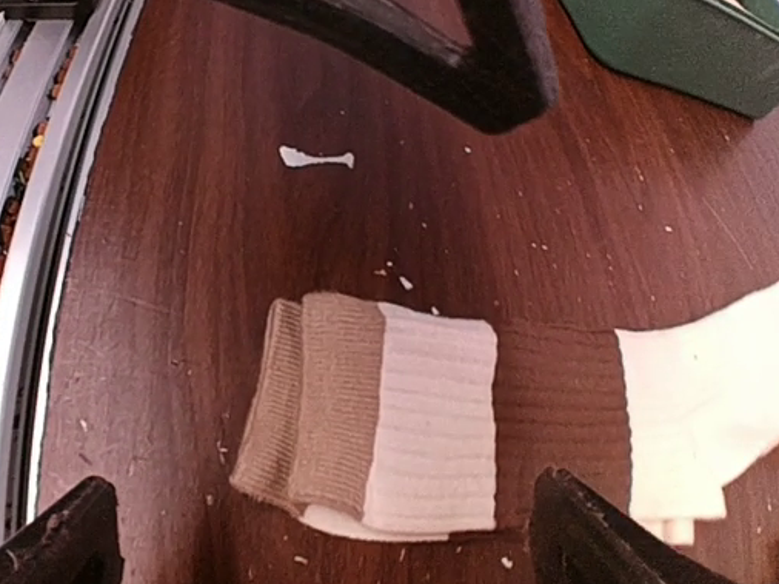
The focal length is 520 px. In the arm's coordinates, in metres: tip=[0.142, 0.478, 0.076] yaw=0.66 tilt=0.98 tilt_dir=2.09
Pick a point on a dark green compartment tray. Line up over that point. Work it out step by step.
Dark green compartment tray: at (648, 19)
Spot straight below the gripper: (288, 516)
Error right in the picture ≈ 0.211 m
Error up in the picture ≈ 0.245 m
Picture right, in the arm's axes = (cos(yaw), sin(yaw)) = (cos(0.66), sin(0.66)) = (0.790, 0.613)
Picture up, in the arm's axes = (-sin(yaw), cos(yaw)) = (-0.613, 0.790)
Move = error right × picture right + error up × picture up = 0.211 × (0.790, 0.613) + 0.245 × (-0.613, 0.790) = (0.017, 0.323) m
Target = tip + move = (0.142, 0.478) + (0.017, 0.323) = (0.159, 0.801) m
Length of the move = √(0.017² + 0.323²) = 0.323 m
Lined up to begin with (within 0.02 m)? 0.323 ≥ 0.02, so no
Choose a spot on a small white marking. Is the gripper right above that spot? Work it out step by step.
Small white marking: at (293, 157)
Spot straight below the gripper: (288, 516)
Error right in the picture ≈ 0.001 m
Error up in the picture ≈ 0.138 m
Picture right, in the arm's axes = (cos(yaw), sin(yaw)) = (cos(0.66), sin(0.66)) = (0.790, 0.613)
Picture up, in the arm's axes = (-sin(yaw), cos(yaw)) = (-0.613, 0.790)
Move = error right × picture right + error up × picture up = 0.001 × (0.790, 0.613) + 0.138 × (-0.613, 0.790) = (-0.084, 0.110) m
Target = tip + move = (0.142, 0.478) + (-0.084, 0.110) = (0.058, 0.588) m
Length of the move = √((-0.084)² + 0.110²) = 0.138 m
Lined up (within 0.02 m)? 0.138 ≥ 0.02, so no
